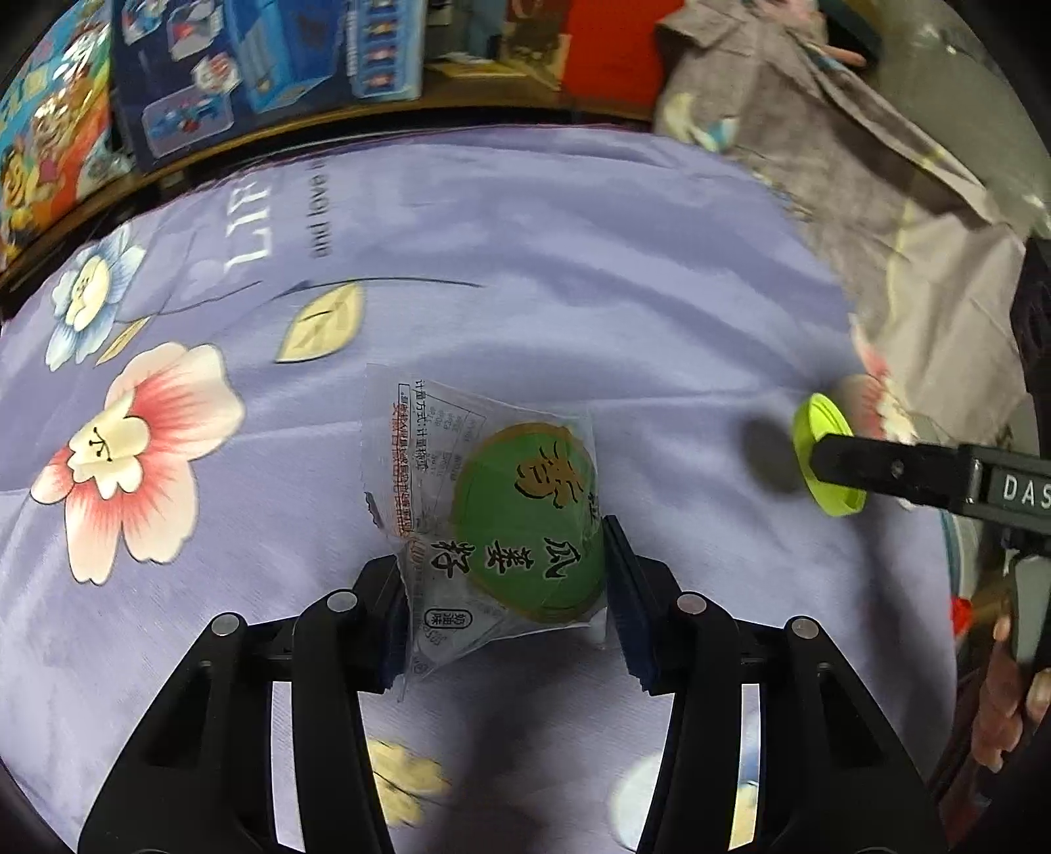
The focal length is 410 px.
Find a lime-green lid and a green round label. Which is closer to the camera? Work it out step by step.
Lime-green lid: at (819, 416), depth: about 13.7 cm
Green round label: at (527, 499), depth: about 9.5 cm
Comparison: 9.5 < 13.7
Closer to the camera: green round label
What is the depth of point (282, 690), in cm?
10.9
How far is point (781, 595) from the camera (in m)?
0.16
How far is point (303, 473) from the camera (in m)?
0.16
